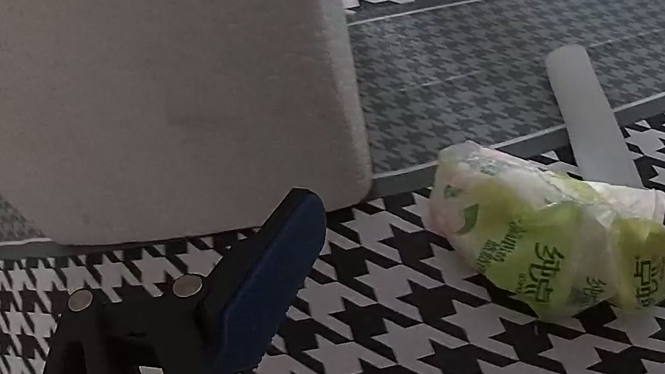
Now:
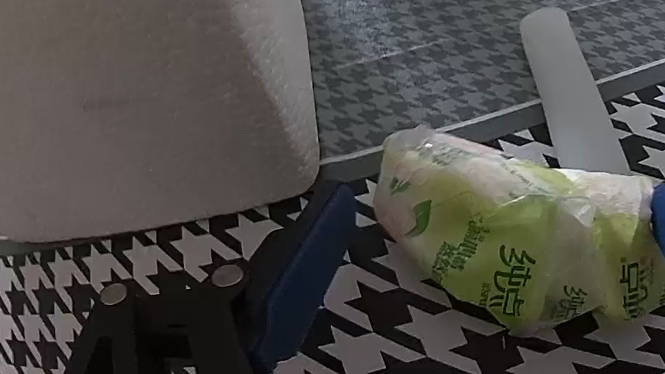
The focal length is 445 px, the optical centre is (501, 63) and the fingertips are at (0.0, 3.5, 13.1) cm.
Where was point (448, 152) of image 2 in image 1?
[493, 164]
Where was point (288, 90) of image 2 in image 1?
[355, 112]
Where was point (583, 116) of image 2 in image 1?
[602, 139]
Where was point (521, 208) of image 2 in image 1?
[554, 211]
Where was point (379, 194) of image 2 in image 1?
[433, 200]
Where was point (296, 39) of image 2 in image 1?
[351, 67]
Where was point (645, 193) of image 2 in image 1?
[659, 203]
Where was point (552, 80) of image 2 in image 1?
[574, 107]
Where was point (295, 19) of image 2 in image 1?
[348, 49]
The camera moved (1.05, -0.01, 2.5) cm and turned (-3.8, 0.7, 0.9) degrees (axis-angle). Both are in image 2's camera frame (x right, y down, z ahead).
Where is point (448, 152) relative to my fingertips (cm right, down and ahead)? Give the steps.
In image 1: (493, 164)
Lens distortion: small
With the camera's turn undone = (493, 164) rotated by (3.8, -0.7, -0.9) degrees = (489, 134)
Parallax in x = 489 - 448 = 41 px
Pixels from centre = 489 - 501 = -12 px
Depth = (focal length · move right - pixels from centre · move ahead) / parallax = (445 · 1.05 - (-12) · 2.5) / 41 = (467.25 - (-30)) / 41 = 497.25 / 41 = 12.1 cm
Right of the camera = (x - centre x) · depth / focal length = (448 - 501) · 12.1 / 445 = -1.4 cm
Down from the camera = (y - centre y) · depth / focal length = (152 - 63) · 12.1 / 445 = 2.4 cm
Offset = (right, down, depth) - fingertips = (-1.4, 2.4, 12.1) - (0.0, 3.5, 13.1) = (-1.4, -1.1, -1.0) cm
Between the fingers? maybe
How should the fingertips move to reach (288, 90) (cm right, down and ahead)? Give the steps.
In image 1: (355, 112)
Lens distortion: too large to triangulate
Depth by eye ≈ 11.2 cm
Right of the camera ≈ -5.9 cm
Down from the camera ≈ 0.7 cm
Offset = (right, down, depth) - fingertips = (-5.9, 0.7, 11.2) - (0.0, 3.5, 13.1) = (-5.9, -2.8, -1.9) cm
Between the fingers? no
